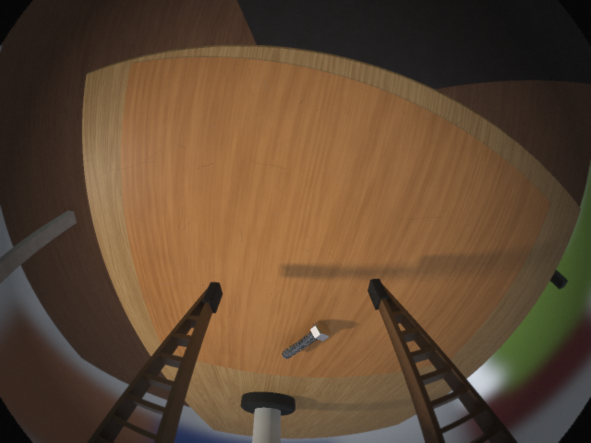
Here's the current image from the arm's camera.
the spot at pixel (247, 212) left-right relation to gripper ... left
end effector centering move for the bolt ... 0.7 in right, 2.4 in down
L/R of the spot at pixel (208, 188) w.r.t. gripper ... left
